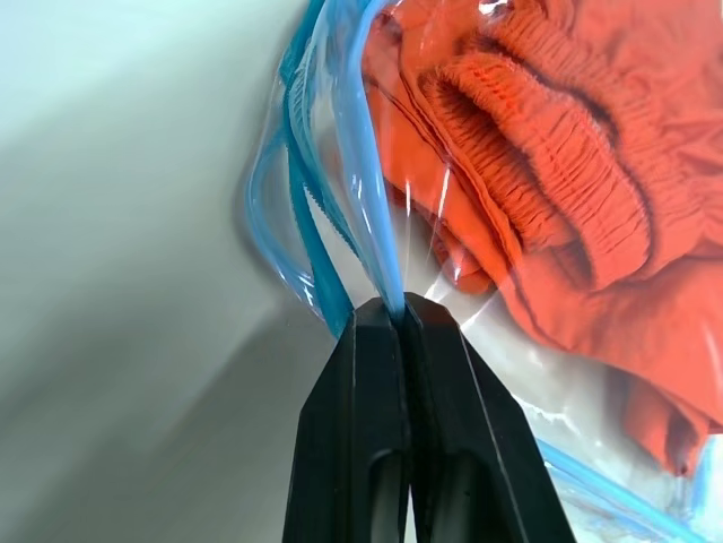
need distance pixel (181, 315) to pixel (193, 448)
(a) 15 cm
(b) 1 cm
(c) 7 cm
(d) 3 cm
(d)
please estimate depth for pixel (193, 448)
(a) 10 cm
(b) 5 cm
(a)
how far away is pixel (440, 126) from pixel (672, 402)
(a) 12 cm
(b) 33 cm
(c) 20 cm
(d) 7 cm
(a)
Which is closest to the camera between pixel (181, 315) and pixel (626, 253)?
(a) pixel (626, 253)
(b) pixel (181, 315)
(b)
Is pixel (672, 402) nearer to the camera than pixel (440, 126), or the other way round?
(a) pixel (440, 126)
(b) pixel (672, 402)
(a)
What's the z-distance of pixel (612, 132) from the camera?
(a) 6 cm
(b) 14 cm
(b)
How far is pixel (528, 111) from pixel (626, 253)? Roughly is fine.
6 cm
